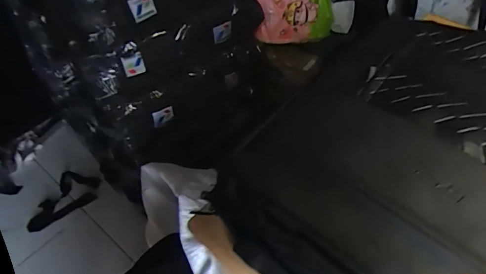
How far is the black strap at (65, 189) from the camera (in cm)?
134.7
